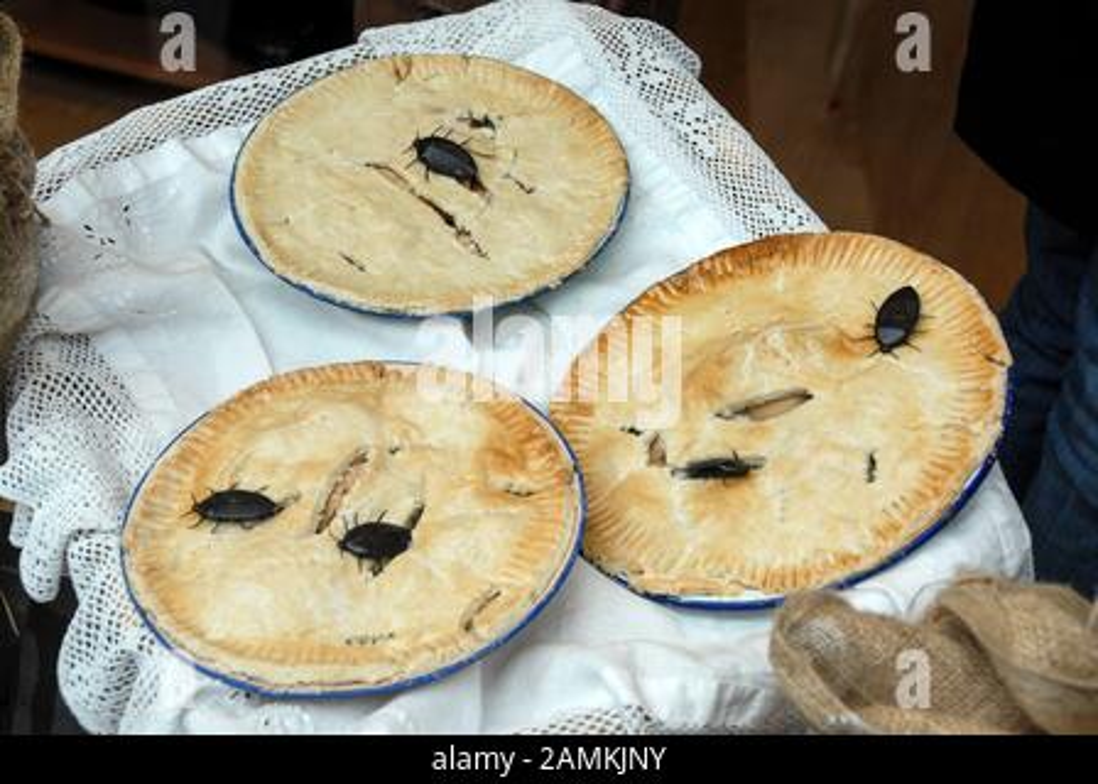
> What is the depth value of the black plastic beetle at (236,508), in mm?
1149
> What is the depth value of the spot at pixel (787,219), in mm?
1358
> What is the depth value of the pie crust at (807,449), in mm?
1180
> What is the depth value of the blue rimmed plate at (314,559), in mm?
1123
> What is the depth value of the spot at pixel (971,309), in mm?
1230
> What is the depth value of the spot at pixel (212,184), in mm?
1389
